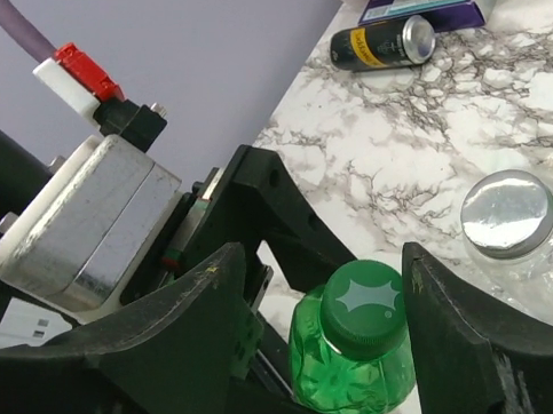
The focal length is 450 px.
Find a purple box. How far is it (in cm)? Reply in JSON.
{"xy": [458, 4], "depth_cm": 50.9}
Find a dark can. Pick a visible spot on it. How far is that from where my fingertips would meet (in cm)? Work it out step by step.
Where the fingertips would meet: pixel (322, 255), depth ≈ 14.9 cm
Dark can: pixel (395, 44), depth ≈ 53.6 cm
Ahead = object depth - fingertip depth = 53.6 - 14.9 = 38.7 cm
Right of the fingertips ≈ 7.1 cm
Down from the fingertips ≈ -20.1 cm
Straight-line distance = √(ahead² + right² + down²) = √(38.7² + 7.1² + (-20.1)²) = 44.2 cm
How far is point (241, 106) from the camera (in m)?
0.76
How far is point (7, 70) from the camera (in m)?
0.57
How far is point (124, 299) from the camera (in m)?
0.15
